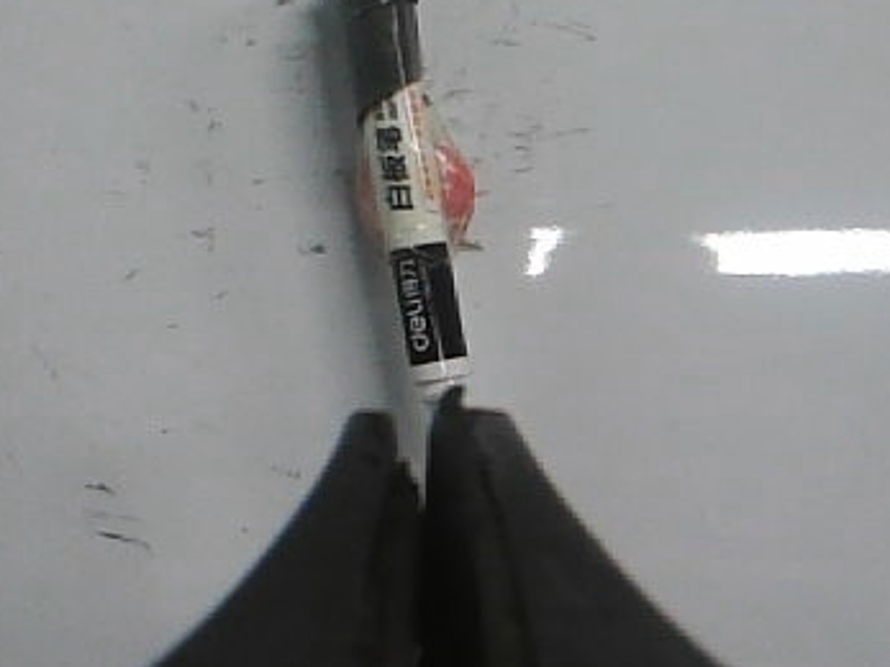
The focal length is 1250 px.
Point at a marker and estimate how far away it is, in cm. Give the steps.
Pixel: (419, 180)
Opposite edges: (364, 170), (451, 147)
Span in the image = sqrt((451 - 364)**2 + (170 - 147)**2) = 90 px
True span ~ 2.3 cm
Distance from the camera = focal length * true span / span in the image = 1250 * 2.3 / 90 = 31.9 cm
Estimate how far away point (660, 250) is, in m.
0.323
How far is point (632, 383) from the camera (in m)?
0.319
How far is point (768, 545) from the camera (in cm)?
31.5
